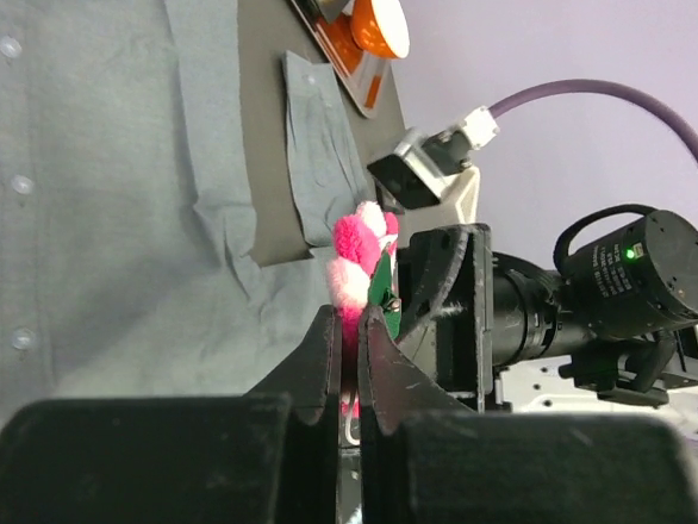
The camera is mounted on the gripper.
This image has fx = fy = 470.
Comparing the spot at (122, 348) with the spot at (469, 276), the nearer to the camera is the spot at (469, 276).
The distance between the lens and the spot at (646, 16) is 63.1cm.
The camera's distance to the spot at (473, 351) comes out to 21.0cm.
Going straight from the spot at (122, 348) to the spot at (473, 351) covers 21.9cm.
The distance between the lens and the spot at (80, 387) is 27.4cm.
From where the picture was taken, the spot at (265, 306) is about 43.3cm away.
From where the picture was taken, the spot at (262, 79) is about 48.7cm away.
